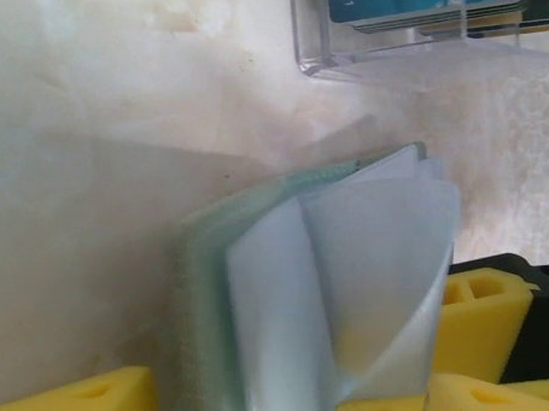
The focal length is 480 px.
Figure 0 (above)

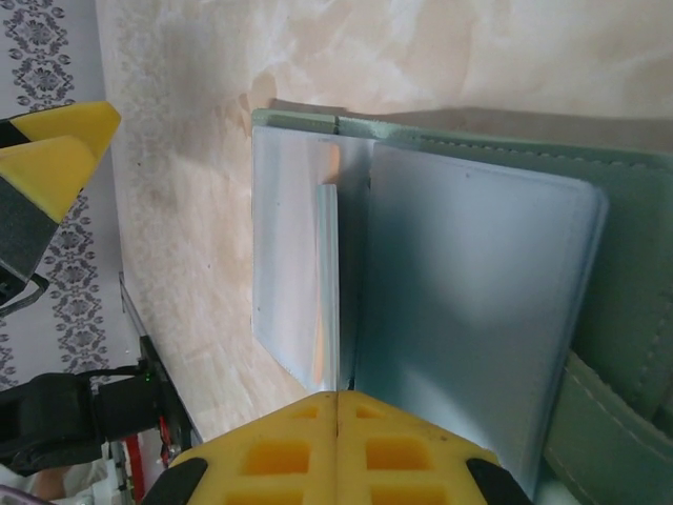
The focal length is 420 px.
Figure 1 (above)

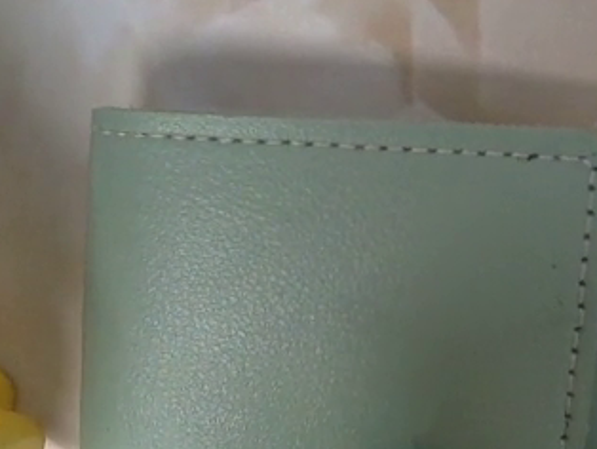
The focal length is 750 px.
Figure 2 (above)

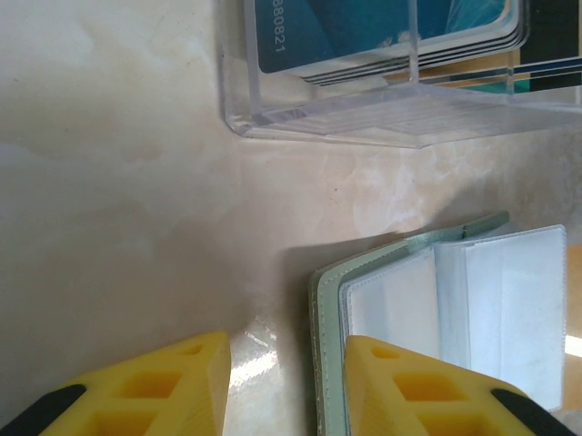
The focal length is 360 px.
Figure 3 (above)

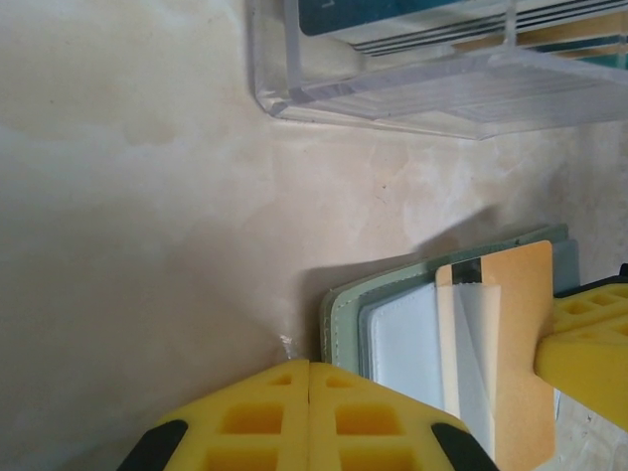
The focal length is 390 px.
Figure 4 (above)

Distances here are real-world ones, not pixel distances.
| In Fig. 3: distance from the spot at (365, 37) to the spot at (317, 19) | 13 mm |
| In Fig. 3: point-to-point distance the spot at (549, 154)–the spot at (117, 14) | 301 mm |
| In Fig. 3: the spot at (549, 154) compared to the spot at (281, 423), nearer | the spot at (281, 423) |
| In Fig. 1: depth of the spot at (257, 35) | 179 mm |
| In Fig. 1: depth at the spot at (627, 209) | 71 mm |
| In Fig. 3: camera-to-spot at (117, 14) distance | 79 mm |
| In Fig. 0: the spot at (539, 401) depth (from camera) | 74 mm |
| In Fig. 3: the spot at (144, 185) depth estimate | 84 mm |
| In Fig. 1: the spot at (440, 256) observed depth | 88 mm |
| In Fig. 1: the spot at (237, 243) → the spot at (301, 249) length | 95 mm |
